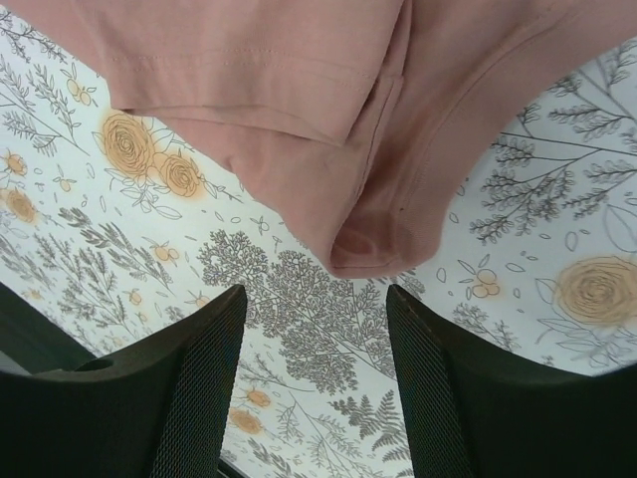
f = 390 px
Q: Figure out whether the pink cloth @ (352, 112) lies left or right of the hand.
A) left B) right
A: B
Q: What's the approach-axis offset to the pink cloth @ (352, 112) from the fingertips?
A) 3.1 cm B) 6.7 cm
A: B
